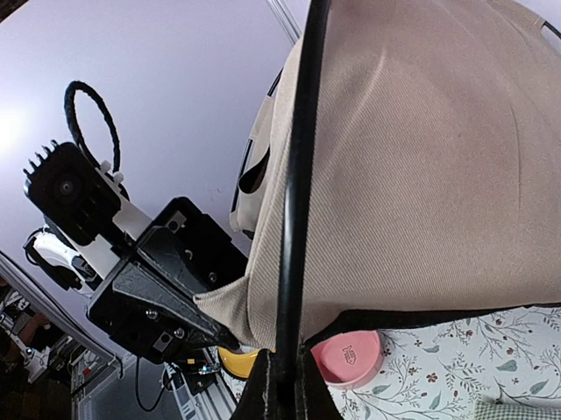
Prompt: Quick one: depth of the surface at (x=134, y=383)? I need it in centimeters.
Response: approximately 65.0 cm

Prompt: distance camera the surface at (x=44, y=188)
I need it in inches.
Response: approximately 4.4 in

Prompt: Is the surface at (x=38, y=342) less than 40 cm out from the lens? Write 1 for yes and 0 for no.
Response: 0

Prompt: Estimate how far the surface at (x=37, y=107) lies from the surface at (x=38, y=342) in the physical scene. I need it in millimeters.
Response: approximately 1172 mm

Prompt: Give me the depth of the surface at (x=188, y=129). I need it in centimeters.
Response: approximately 71.4 cm

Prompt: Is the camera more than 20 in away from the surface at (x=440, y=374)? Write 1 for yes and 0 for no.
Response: 0

